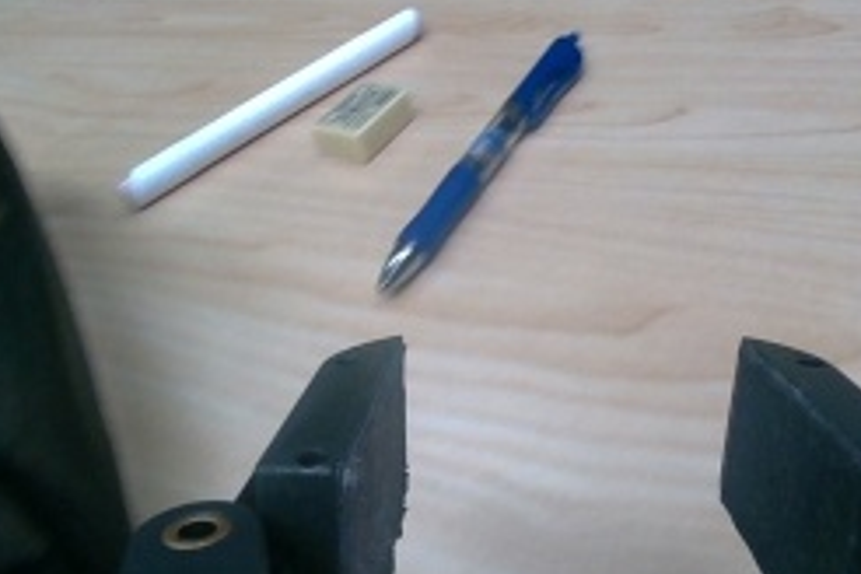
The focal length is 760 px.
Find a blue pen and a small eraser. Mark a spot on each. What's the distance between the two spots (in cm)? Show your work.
Blue pen: at (488, 155), depth ≈ 25.2 cm
Small eraser: at (365, 117), depth ≈ 27.2 cm
Difference in the image plane ≈ 4.8 cm
Depth difference = 27.2 - 25.2 = 2.0 cm
Distance = sqrt(difference in the image plane^2 + depth difference^2) = sqrt(4.8^2 + 2.0^2) = 5.2 cm
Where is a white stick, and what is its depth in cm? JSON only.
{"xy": [274, 106], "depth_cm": 29.8}
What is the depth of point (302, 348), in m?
0.218
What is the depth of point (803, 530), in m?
0.082
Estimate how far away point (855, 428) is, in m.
0.077
